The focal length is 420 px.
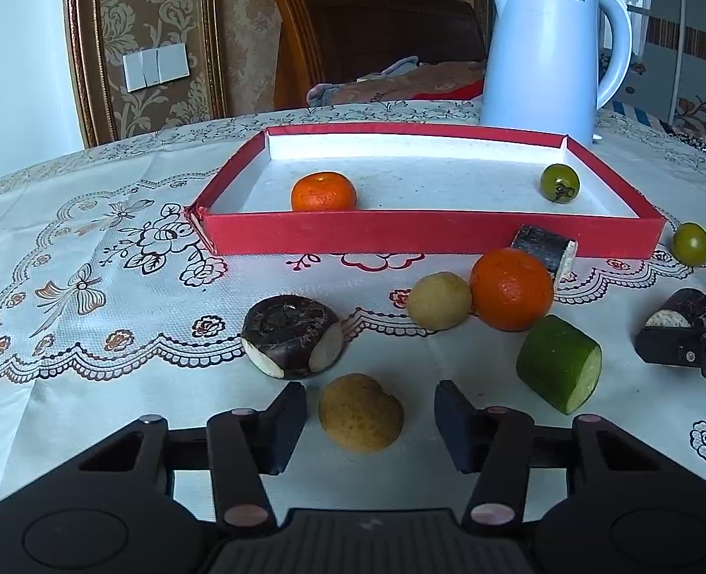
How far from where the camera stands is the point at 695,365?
0.445ft

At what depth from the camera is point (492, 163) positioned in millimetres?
386

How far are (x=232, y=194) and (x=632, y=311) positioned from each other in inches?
11.39

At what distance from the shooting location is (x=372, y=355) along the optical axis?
0.633ft

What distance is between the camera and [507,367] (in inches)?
7.12

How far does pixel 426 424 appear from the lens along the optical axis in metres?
0.158

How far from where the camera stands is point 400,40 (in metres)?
1.513

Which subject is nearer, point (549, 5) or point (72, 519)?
point (72, 519)

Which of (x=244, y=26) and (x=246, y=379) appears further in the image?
(x=244, y=26)

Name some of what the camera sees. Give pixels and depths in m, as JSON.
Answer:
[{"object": "tangerine", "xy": [324, 191], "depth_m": 0.270}, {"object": "small tan fruit", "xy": [361, 412], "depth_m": 0.141}, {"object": "counter", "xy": [94, 401], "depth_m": 0.167}, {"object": "red tray", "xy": [431, 238], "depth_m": 0.250}, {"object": "green tomato", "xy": [560, 183], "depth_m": 0.302}]

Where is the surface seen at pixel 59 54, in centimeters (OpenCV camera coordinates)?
(-61.0, -47.8, 60.9)

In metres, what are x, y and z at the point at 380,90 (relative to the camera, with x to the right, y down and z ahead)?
(0.075, -0.558, 1.101)

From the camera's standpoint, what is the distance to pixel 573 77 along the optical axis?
38.9 cm

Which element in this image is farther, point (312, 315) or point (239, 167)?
point (239, 167)

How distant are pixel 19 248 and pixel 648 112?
3.890 meters

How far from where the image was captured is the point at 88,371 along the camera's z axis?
0.182m

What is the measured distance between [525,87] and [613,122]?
1.249 feet

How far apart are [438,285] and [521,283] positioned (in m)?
0.040
